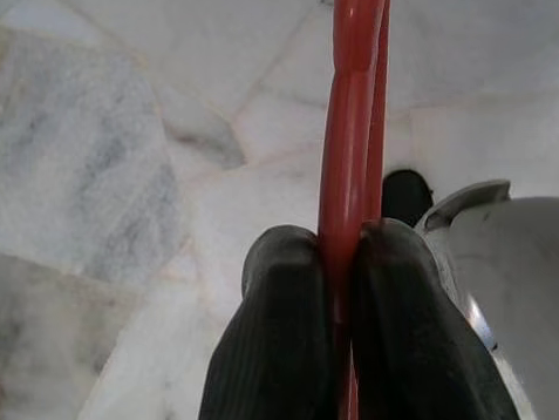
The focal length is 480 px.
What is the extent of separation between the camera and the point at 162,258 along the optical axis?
0.692 meters

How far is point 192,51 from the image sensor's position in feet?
2.076

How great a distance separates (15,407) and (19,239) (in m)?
0.283

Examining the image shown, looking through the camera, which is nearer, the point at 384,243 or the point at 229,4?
the point at 384,243

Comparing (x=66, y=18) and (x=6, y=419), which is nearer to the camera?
(x=66, y=18)

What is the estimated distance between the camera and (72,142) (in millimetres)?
682

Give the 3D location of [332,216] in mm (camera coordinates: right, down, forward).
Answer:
(10, 1, 87)

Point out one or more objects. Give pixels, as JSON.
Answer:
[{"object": "red hanger", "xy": [356, 75]}]

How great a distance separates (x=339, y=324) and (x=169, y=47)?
622 mm

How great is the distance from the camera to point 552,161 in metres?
0.582

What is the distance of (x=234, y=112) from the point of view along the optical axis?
2.095 ft

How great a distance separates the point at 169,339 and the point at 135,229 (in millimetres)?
172

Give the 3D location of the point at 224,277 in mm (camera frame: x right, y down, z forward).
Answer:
(-78, 97, 683)

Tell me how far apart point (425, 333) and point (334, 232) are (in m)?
0.028

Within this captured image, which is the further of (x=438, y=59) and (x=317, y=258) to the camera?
(x=438, y=59)

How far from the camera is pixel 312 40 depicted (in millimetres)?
607

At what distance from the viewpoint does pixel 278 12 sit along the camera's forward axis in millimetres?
608

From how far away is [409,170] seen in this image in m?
0.611
